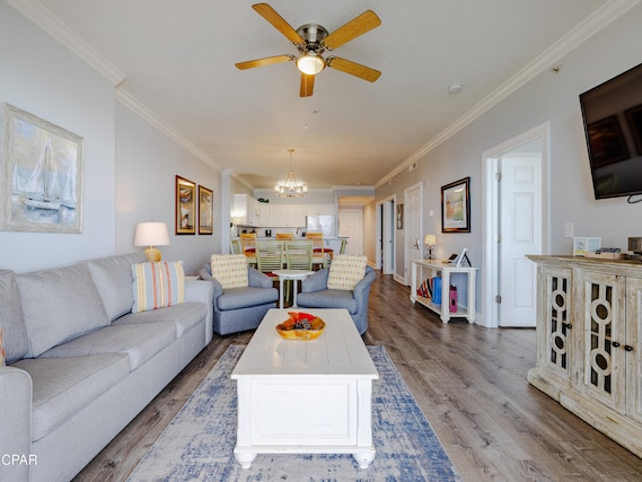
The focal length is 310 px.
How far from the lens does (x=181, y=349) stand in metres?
2.49

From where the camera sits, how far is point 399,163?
22.4 feet

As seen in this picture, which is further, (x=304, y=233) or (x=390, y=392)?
(x=304, y=233)

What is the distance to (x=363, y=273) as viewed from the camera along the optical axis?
12.5 ft

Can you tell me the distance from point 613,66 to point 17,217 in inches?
169

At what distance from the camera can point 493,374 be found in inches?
103

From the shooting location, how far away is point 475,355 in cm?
303

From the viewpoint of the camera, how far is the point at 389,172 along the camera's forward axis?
7728 millimetres

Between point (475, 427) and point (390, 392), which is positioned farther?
point (390, 392)

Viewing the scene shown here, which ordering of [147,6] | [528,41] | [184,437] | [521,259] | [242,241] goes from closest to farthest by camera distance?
1. [184,437]
2. [147,6]
3. [528,41]
4. [521,259]
5. [242,241]

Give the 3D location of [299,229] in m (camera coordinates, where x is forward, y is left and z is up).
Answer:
(9.91, 0.70, 0.36)

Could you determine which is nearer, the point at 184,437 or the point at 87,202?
the point at 184,437

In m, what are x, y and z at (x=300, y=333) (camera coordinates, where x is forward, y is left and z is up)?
(1.99, 0.13, -0.60)

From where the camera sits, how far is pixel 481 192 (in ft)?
12.9

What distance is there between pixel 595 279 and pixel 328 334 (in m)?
1.72

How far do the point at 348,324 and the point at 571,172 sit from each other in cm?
223

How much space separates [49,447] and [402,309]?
434 centimetres

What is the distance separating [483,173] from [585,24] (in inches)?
67.4

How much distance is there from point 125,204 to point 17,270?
154 centimetres

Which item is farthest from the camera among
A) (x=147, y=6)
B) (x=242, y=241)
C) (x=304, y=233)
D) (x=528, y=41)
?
(x=304, y=233)

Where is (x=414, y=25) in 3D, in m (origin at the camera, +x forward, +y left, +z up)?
(2.35, -0.70, 1.63)

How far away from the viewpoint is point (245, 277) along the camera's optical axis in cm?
412

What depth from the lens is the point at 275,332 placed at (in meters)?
2.19
